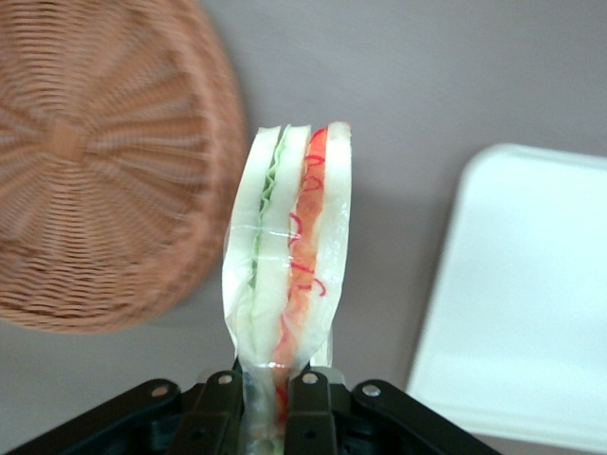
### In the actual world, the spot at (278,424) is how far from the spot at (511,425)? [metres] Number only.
0.346

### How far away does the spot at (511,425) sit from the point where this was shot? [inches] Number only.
14.1

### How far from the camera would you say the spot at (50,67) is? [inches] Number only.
10.7

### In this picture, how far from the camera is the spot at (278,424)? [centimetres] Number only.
11.4

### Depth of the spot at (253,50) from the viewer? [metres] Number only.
0.276

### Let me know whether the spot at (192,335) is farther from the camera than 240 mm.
Yes.

